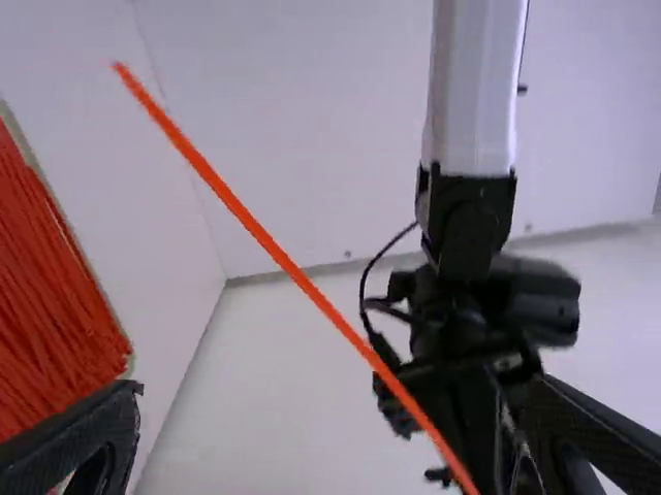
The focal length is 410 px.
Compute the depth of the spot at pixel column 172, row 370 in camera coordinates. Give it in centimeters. 67.9 cm
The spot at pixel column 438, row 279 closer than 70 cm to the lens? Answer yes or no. yes
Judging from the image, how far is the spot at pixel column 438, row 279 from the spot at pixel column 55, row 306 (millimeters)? 397 mm
